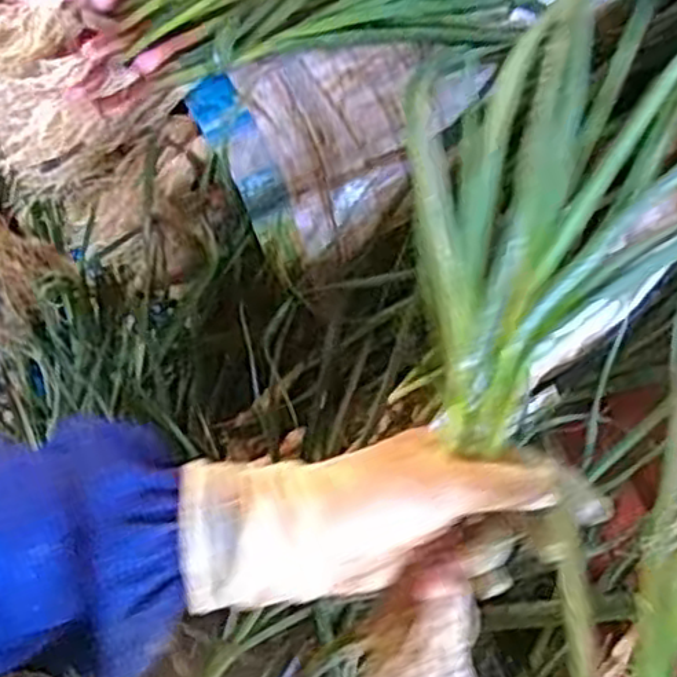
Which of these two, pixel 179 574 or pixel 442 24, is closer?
pixel 179 574

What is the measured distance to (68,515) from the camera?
36.6 centimetres

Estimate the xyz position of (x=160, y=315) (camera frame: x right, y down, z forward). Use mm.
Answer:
(-122, -15, 630)

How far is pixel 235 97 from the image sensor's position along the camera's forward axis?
55.7cm

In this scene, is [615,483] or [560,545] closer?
[560,545]

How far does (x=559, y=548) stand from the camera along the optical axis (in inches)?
16.60

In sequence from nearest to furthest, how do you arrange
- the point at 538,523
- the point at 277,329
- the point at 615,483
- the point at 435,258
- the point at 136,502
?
the point at 136,502
the point at 538,523
the point at 435,258
the point at 615,483
the point at 277,329

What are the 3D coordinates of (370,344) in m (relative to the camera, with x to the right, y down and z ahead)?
(0.020, 0.005, 0.599)

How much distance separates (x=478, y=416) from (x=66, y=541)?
193 mm

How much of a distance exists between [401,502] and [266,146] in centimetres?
24.9

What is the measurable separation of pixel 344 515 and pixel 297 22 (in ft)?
0.993

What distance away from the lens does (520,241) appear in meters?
0.441

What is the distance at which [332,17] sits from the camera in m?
0.551

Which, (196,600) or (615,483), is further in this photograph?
(615,483)

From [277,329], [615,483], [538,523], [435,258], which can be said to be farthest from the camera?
[277,329]

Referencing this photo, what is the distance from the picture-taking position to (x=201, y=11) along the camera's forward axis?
54.4 centimetres

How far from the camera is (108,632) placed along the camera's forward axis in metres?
0.373

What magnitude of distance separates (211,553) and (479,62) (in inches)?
13.80

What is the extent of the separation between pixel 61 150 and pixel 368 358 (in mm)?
232

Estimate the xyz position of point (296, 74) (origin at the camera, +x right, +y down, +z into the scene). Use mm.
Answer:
(-25, -156, 557)

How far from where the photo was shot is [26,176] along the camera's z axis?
0.604 meters

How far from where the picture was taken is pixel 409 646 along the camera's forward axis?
41.7 cm

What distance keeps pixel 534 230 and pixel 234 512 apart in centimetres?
19.5
